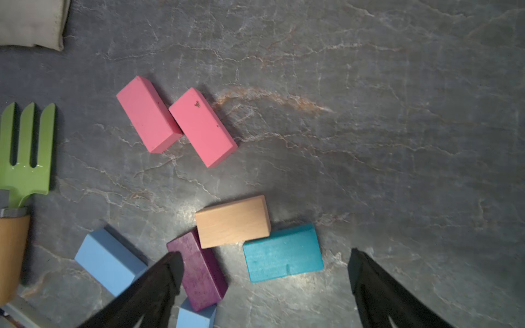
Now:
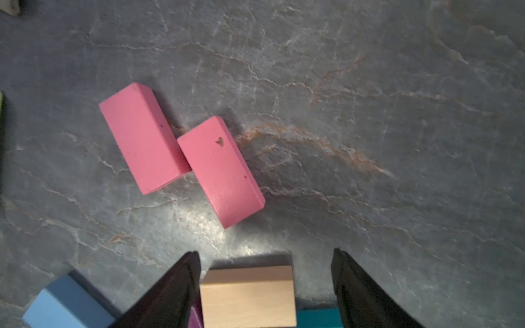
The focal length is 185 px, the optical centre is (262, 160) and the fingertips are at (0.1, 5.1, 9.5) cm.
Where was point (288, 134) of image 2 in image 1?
[249, 94]
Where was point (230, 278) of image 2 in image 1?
[217, 207]
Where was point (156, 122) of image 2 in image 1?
[154, 100]
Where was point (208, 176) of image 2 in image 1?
[192, 130]
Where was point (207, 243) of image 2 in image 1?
[199, 187]
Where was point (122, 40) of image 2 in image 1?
[129, 52]
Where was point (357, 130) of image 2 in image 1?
[299, 82]
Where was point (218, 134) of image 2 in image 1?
[195, 99]
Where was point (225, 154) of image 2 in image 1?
[202, 112]
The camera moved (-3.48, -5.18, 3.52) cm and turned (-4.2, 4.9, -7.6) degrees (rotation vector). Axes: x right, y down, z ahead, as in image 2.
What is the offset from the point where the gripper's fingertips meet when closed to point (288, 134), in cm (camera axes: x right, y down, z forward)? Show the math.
In image 1: (249, 94)
Lens distortion: small, but non-square pixels can throw off triangulation
Depth ≈ 12.2 cm
Right of the camera = (x - centre x) * depth / focal length = (288 - 262) * 12.2 / 185 = 1.7 cm
Down from the camera = (y - centre y) * depth / focal length = (134 - 160) * 12.2 / 185 = -1.7 cm
From the fingertips = (right, down, depth) - fingertips = (1.7, -1.7, 12.2) - (0.1, 5.1, 9.5) = (1.6, -6.8, 2.7) cm
Would closing now pinch that exact spot? no
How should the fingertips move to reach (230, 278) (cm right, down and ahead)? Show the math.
In image 1: (217, 207)
Lens distortion: small
Without the rotation = (217, 207) rotated by (4.2, -4.9, 7.6) degrees = (196, 186)
Disparity in y = 186 - 278 = -92 px
Pixels from centre = 186 - 160 = 26 px
Depth = (focal length * move down - pixels from centre * move ahead) / disparity = (185 * (-5.18) - 26 * 3.52) / (-92) = (-958.3 - 91.52) / (-92) = -1049.82 / (-92) = 11.4 cm
Right of the camera ≈ -2.0 cm
Down from the camera ≈ 6.8 cm
From the fingertips = (right, down, depth) - fingertips = (-2.0, 6.8, 11.4) - (0.1, 5.1, 9.5) = (-2.1, 1.7, 1.9) cm
Would closing now pinch that exact spot? no
